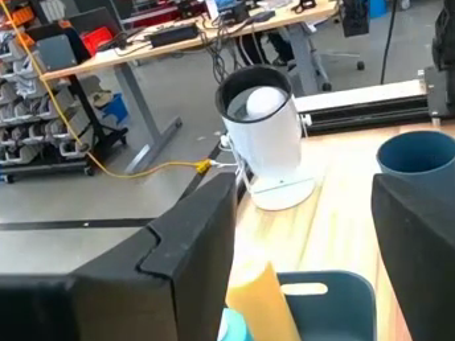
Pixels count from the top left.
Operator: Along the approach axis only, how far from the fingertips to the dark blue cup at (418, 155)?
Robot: Approximately 0.347m.
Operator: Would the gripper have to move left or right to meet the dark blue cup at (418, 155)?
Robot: The answer is right.
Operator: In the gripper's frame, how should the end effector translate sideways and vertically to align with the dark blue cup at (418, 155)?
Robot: The gripper should go 0.159m right and 0.146m down.
